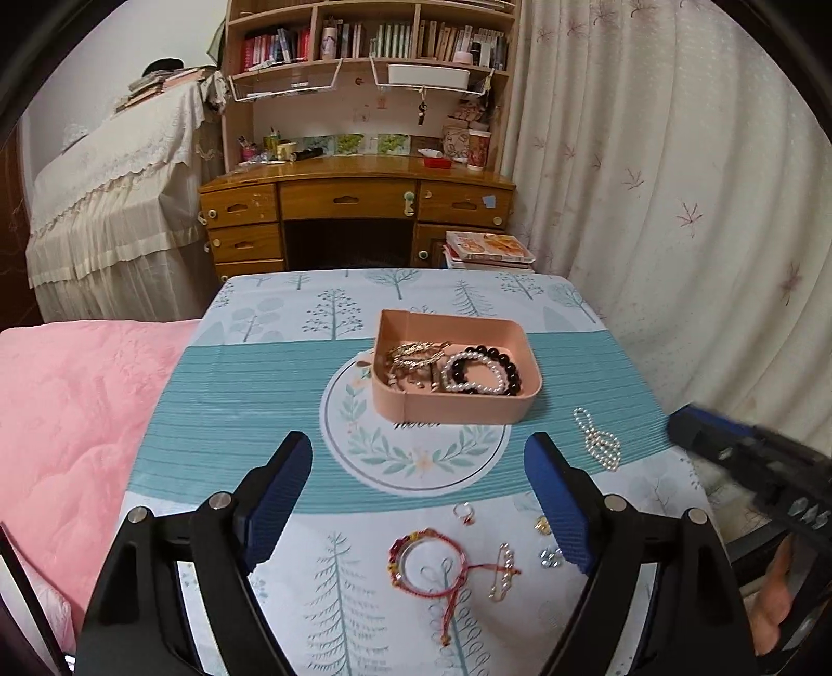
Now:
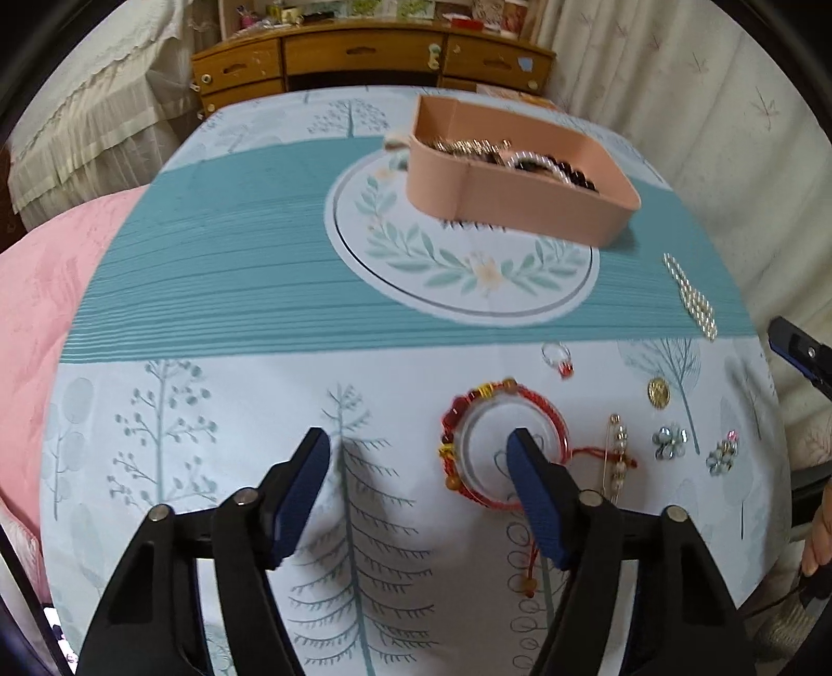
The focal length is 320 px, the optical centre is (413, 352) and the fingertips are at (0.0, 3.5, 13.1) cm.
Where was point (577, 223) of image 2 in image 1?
[492, 413]
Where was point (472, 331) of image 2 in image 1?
[410, 501]
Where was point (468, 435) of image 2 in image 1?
[404, 558]
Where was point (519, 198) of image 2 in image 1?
[445, 406]
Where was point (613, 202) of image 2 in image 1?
[515, 397]
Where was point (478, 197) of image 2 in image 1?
[417, 409]
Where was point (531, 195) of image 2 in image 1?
[454, 404]
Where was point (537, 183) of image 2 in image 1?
[456, 398]
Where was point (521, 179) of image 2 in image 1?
[443, 397]
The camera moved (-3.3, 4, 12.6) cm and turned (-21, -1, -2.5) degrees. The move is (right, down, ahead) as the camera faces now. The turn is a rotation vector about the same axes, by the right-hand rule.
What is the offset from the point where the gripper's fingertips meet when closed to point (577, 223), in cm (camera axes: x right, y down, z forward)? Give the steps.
Match in image 1: (492, 413)
Lens distortion: too large to triangulate
Depth by eye ≈ 19.0 cm
Right of the camera ≈ 11.5 cm
Down from the camera ≈ -9.0 cm
From the fingertips = (right, down, depth) - fingertips = (11.5, -9.0, 19.0) - (0.0, 3.5, 13.1) = (11.5, -12.5, 5.9) cm
Between the fingers? no
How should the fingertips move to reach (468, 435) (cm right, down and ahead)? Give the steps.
Match in image 1: (404, 558)
Lens distortion: too large to triangulate
Depth by eye ≈ 14.0 cm
Right of the camera = (x - centre x) * depth / focal length = (468 - 413) * 14.0 / 320 = 2.4 cm
Down from the camera = (y - centre y) * depth / focal length = (435 - 352) * 14.0 / 320 = 3.6 cm
From the fingertips = (right, down, depth) - fingertips = (2.4, 3.6, 14.0) - (0.0, 3.5, 13.1) = (2.4, 0.1, 0.9) cm
Between the fingers? maybe
